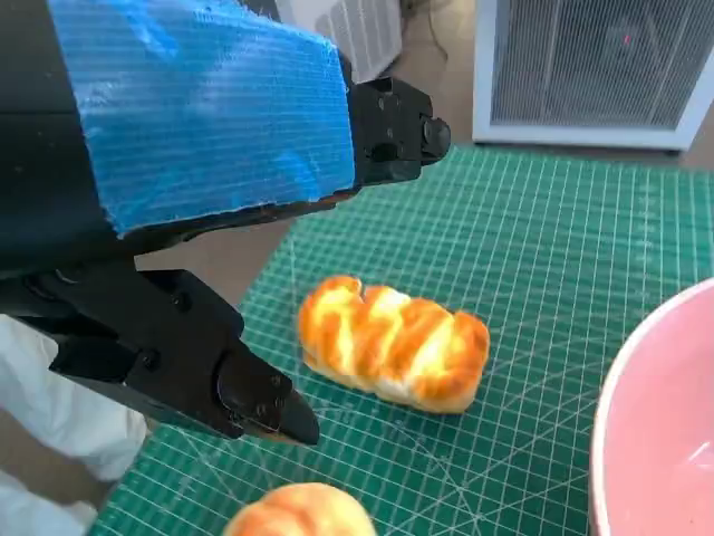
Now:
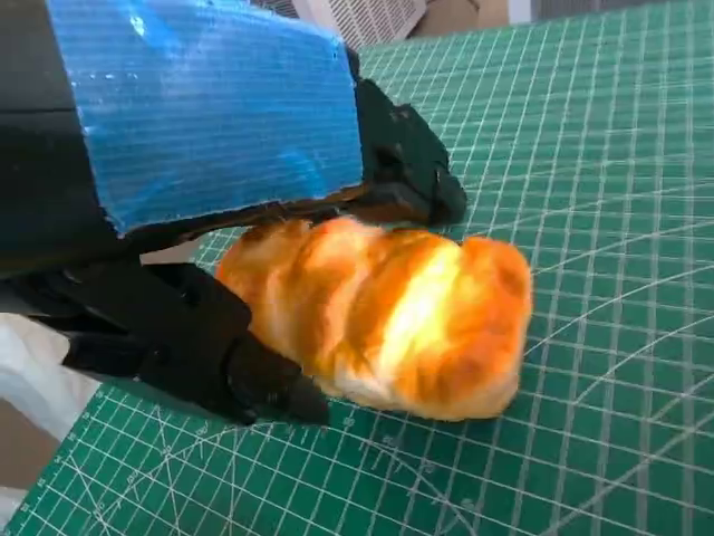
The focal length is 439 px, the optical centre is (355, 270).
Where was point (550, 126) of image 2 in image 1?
[504, 235]
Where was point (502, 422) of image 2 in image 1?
[464, 416]
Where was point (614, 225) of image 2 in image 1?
[535, 307]
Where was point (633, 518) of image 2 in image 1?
[526, 466]
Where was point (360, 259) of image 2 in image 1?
[399, 316]
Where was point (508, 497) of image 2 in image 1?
[466, 455]
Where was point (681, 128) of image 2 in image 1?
[577, 253]
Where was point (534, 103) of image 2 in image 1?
[495, 215]
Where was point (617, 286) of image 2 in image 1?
[531, 345]
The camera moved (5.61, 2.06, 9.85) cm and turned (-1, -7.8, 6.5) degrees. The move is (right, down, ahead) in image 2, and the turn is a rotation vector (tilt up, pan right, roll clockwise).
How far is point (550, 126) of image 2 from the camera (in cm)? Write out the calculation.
Match in image 1: (504, 235)
Lens distortion: small
Without the rotation = (504, 235) rotated by (1, 7.8, -6.5) degrees = (569, 204)
Shift in y = 204 - 126 = 78 px
Pixels from centre = 204 - 270 = -66 px
Depth = (focal length · move down - pixels from centre · move ahead) / shift = (439 · 2.06 - (-66) · 9.85) / 78 = (904.34 - (-650.1)) / 78 = 1554.44 / 78 = 19.9 cm
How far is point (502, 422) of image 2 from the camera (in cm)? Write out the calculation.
Match in image 1: (464, 416)
Lens distortion: small
Without the rotation = (464, 416) rotated by (1, 7.8, -6.5) degrees = (546, 397)
Shift in x = 546 - 502 = 44 px
Pixels from centre = 546 - 355 = 191 px
Depth = (focal length · move right - pixels from centre · move ahead) / shift = (439 · 5.61 - 191 · 9.85) / 44 = (2462.79 - 1881.35) / 44 = 581.44 / 44 = 13.2 cm
